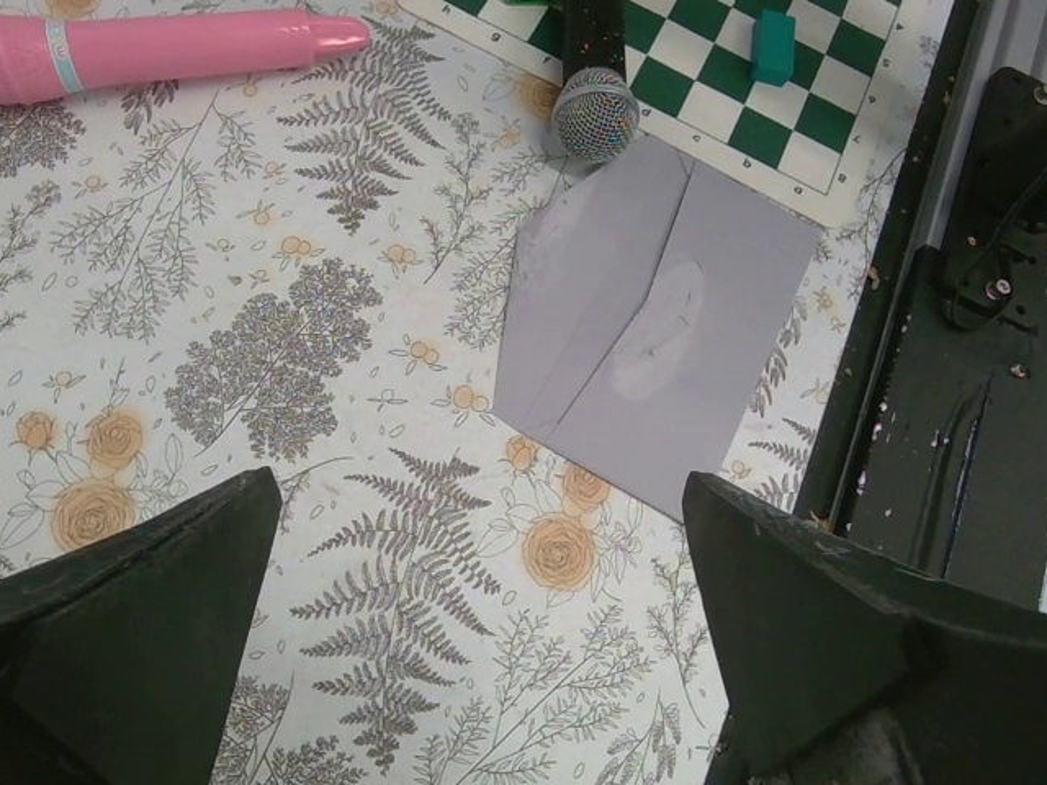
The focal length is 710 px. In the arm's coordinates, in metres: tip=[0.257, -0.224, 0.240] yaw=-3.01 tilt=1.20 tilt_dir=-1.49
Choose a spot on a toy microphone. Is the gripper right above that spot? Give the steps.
Toy microphone: pixel (2, 58)
Where the gripper would land: (426, 575)
Gap right in the picture ~ -0.234 m
Gap up in the picture ~ 0.260 m
Picture right, in the arm's axes = (cos(yaw), sin(yaw)) = (cos(-3.01), sin(-3.01)) = (-0.991, -0.131)
Picture up, in the arm's axes = (-sin(yaw), cos(yaw)) = (0.131, -0.991)
Move = gap right * picture right + gap up * picture up = -0.234 * (-0.991, -0.131) + 0.260 * (0.131, -0.991) = (0.266, -0.227) m
Target = tip + move = (0.257, -0.224) + (0.266, -0.227) = (0.523, -0.451) m
Distance to move = sqrt(0.266**2 + (-0.227)**2) = 0.350 m
Lined up (within 0.02 m)? 0.350 >= 0.02, so no
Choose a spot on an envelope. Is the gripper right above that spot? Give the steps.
Envelope: pixel (661, 254)
Where the gripper would land: (426, 575)
Gap right in the picture ~ 0.139 m
Gap up in the picture ~ 0.192 m
Picture right, in the arm's axes = (cos(yaw), sin(yaw)) = (cos(-3.01), sin(-3.01)) = (-0.991, -0.131)
Picture up, in the arm's axes = (-sin(yaw), cos(yaw)) = (0.131, -0.991)
Move = gap right * picture right + gap up * picture up = 0.139 * (-0.991, -0.131) + 0.192 * (0.131, -0.991) = (-0.113, -0.208) m
Target = tip + move = (0.257, -0.224) + (-0.113, -0.208) = (0.144, -0.432) m
Distance to move = sqrt((-0.113)**2 + (-0.208)**2) = 0.237 m
Lined up (within 0.02 m)? 0.237 >= 0.02, so no
